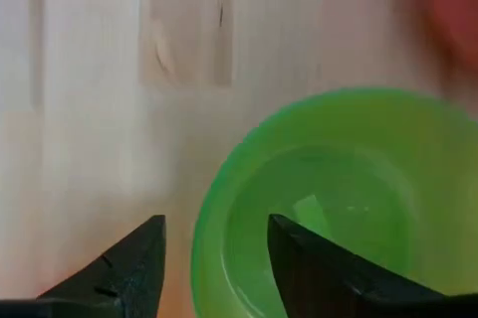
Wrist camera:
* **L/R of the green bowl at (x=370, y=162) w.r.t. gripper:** right
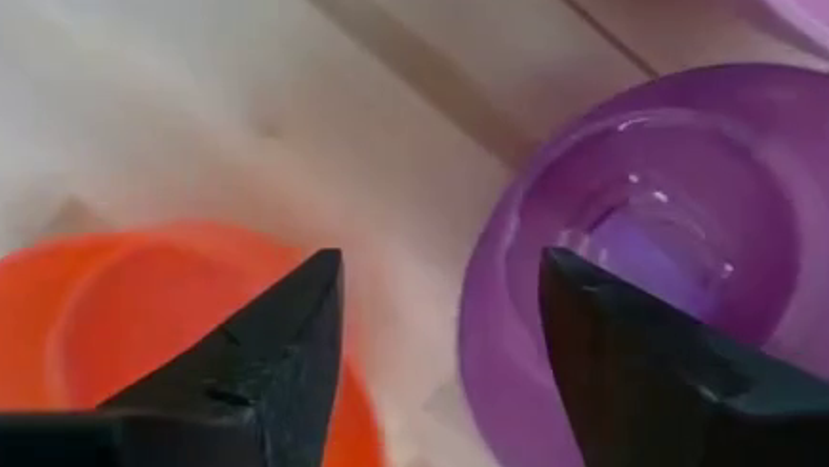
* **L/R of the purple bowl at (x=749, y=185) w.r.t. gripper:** right
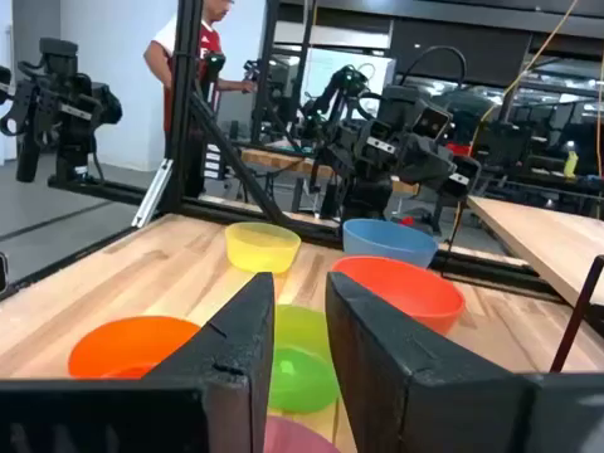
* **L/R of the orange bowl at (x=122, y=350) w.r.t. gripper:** left
